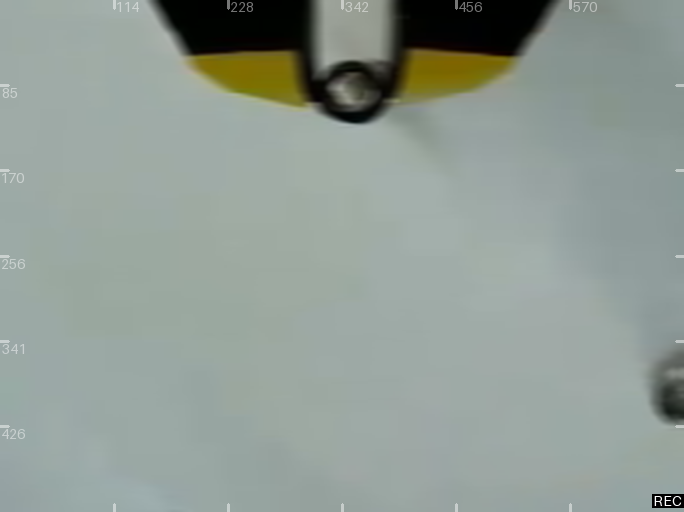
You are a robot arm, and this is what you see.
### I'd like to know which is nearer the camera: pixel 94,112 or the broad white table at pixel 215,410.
pixel 94,112

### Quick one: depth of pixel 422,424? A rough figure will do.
244 mm

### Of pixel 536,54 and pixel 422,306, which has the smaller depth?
pixel 536,54

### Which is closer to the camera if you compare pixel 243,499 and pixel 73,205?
pixel 73,205

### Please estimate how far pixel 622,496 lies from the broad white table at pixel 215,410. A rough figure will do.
254 mm

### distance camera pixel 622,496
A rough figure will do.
239 mm

